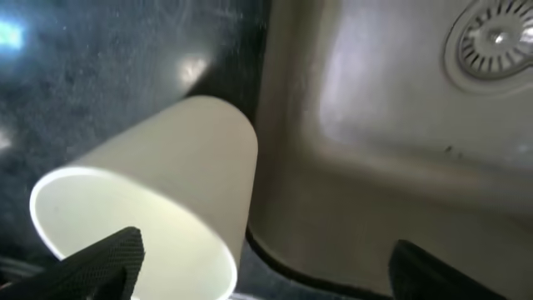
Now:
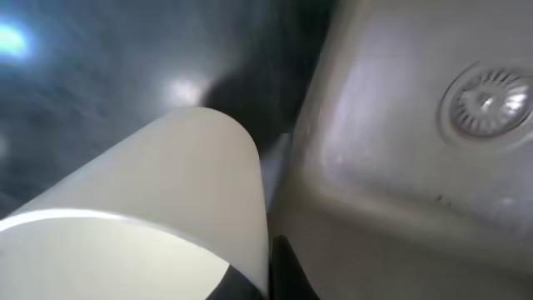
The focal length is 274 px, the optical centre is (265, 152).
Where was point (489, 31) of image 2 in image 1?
out of view
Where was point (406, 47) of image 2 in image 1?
out of view
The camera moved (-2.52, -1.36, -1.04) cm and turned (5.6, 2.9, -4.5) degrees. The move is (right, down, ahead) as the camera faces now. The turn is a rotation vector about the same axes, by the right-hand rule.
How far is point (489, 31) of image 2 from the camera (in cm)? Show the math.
Same point in image 1: out of view, so can't triangulate
Depth by eye ≈ 12.1 cm
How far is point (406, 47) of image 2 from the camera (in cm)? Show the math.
Same point in image 1: out of view, so can't triangulate
Depth by eye ≈ 12.7 cm
